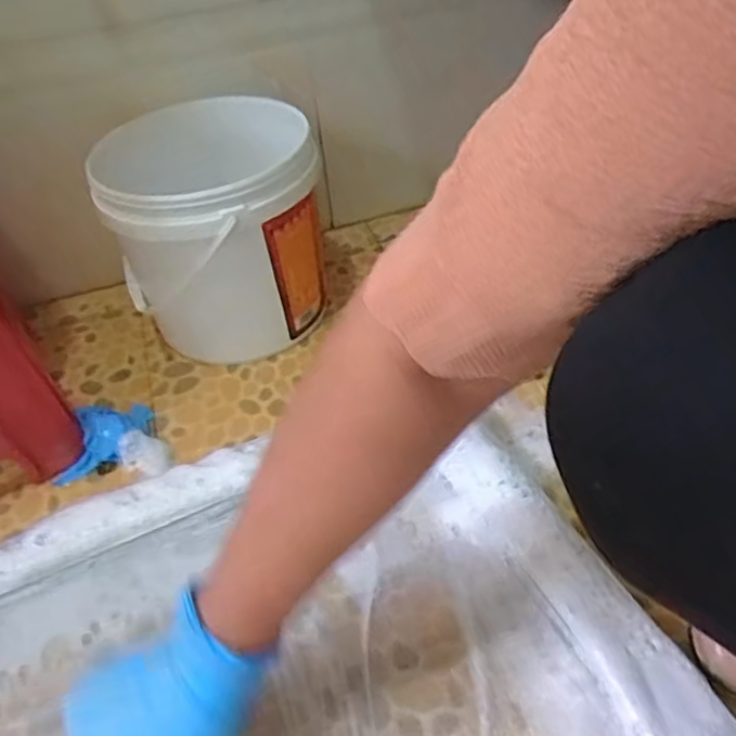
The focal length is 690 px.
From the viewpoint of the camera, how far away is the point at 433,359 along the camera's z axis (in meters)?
0.27

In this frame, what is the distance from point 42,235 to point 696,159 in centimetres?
82.8

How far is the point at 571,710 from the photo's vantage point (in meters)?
0.43

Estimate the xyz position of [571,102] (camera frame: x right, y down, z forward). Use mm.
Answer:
(57, -75, 195)

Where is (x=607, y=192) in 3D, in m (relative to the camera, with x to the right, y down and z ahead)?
(0.068, -0.050, 0.196)

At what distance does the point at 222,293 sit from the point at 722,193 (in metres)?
0.51

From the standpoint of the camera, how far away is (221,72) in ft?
2.49

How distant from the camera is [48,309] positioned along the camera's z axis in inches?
32.83

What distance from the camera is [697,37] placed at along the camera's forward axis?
16.1 centimetres

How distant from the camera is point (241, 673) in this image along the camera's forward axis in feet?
1.15

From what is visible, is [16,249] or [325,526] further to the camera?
[16,249]

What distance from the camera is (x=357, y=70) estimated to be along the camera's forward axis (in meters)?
0.86

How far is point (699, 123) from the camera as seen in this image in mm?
170

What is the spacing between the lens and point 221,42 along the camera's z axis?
732 mm

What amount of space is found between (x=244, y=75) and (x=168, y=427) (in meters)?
0.40

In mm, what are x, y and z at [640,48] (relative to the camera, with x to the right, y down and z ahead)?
(68, -80, 174)

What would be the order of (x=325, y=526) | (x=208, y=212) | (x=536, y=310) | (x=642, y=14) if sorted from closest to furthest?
(x=642, y=14)
(x=536, y=310)
(x=325, y=526)
(x=208, y=212)

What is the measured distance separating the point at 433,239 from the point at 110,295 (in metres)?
0.70

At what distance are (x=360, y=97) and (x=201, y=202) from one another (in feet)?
1.30

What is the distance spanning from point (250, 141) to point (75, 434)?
1.176ft

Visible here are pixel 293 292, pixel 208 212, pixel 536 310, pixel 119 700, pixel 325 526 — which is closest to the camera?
pixel 536 310

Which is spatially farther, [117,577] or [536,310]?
[117,577]

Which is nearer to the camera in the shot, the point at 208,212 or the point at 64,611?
the point at 64,611
